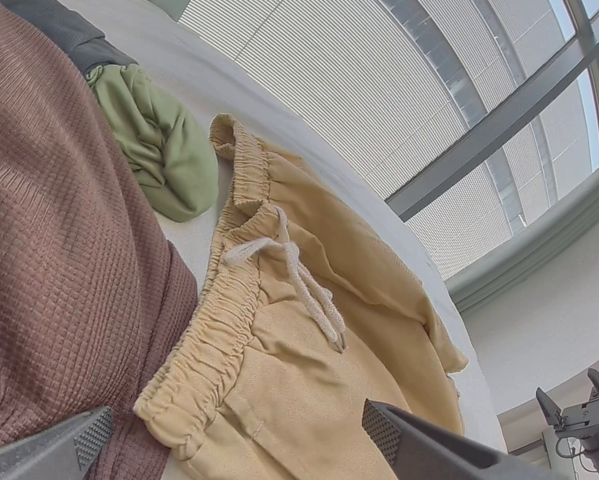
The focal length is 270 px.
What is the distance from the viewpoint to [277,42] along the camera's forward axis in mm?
945

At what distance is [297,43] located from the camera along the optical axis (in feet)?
3.16

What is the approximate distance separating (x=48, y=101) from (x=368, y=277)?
0.792 feet

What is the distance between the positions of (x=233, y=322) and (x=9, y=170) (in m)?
0.11

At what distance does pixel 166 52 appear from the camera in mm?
359

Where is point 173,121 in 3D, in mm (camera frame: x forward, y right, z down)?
(152, -76, -77)

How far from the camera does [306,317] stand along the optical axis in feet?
0.58

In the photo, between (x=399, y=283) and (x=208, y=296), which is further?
(x=399, y=283)

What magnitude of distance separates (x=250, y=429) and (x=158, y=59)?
442mm

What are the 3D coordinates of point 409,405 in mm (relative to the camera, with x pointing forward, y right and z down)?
(249, 123, 165)

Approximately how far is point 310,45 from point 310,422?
1215 mm

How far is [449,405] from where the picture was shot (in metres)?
0.25

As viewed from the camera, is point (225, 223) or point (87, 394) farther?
point (225, 223)

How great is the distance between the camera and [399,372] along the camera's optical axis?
0.822 ft

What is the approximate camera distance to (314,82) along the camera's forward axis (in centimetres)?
107.2

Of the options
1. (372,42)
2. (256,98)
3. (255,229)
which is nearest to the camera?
(255,229)

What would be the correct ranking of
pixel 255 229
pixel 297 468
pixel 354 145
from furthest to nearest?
pixel 354 145 → pixel 255 229 → pixel 297 468

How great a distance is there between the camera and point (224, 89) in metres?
0.44

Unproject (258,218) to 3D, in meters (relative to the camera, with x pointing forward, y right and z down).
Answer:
(0.191, -0.029, -0.015)

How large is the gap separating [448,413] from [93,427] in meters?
0.32

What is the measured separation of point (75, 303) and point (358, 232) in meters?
0.20

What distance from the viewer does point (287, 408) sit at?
116 millimetres

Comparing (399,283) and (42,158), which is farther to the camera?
(399,283)
